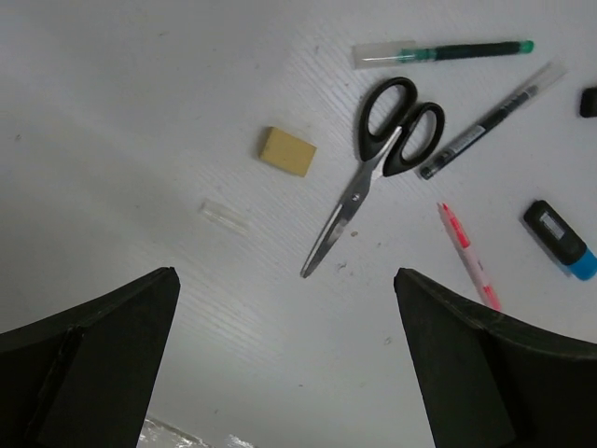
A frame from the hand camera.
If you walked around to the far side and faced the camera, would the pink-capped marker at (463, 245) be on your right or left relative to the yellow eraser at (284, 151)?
left

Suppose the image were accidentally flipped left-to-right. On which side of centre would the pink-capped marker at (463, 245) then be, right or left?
left

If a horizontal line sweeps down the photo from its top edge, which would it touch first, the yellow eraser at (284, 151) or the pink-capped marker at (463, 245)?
the yellow eraser

